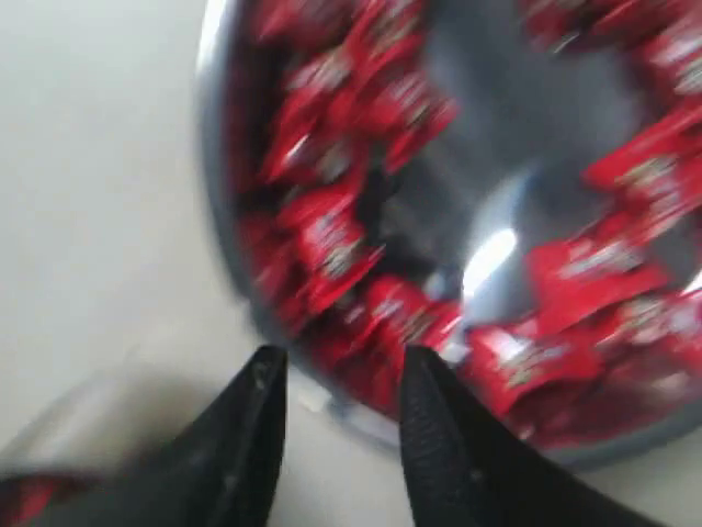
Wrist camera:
Tell me the distance from the viewpoint to pixel x=26, y=316. Measure in millimetres. -> 219
Need the closer of pixel x=237, y=276 and pixel x=87, y=316 to the camera. -> pixel x=237, y=276
Estimate the camera's range to pixel x=596, y=23. Measure in millimetres. -> 195
